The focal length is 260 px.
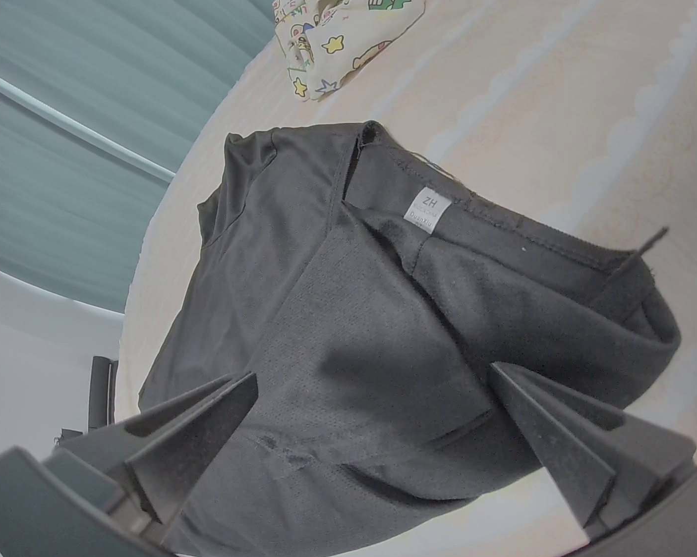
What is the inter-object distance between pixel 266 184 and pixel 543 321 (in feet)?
0.802

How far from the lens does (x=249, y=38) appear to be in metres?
0.948

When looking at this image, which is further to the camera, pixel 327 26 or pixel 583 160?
pixel 327 26

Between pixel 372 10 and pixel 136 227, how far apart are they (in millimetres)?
2056

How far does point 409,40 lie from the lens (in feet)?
0.568

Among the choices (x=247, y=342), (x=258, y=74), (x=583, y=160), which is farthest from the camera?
(x=258, y=74)

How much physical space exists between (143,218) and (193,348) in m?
1.835

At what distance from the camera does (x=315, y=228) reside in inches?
6.93

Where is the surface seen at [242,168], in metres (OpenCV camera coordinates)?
(-0.131, -0.129, 0.282)

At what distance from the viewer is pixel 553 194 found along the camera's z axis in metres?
0.085

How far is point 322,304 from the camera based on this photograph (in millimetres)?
126

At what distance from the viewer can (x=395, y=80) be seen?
0.167 m

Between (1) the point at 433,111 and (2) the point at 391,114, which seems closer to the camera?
(1) the point at 433,111

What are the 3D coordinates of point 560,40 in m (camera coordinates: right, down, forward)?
(0.128, -0.139, 0.083)

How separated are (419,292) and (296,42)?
0.283 metres

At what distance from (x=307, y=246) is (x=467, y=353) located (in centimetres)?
12.2

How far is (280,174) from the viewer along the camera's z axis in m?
0.228

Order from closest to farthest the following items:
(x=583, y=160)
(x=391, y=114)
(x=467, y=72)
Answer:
(x=583, y=160)
(x=467, y=72)
(x=391, y=114)

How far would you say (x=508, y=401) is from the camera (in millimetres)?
74

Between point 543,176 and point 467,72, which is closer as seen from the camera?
point 543,176

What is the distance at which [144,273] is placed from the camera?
0.785m

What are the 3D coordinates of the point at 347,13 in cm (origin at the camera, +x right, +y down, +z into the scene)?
(-0.6, -27.1, 18.2)

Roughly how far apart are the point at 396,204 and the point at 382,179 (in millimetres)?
22
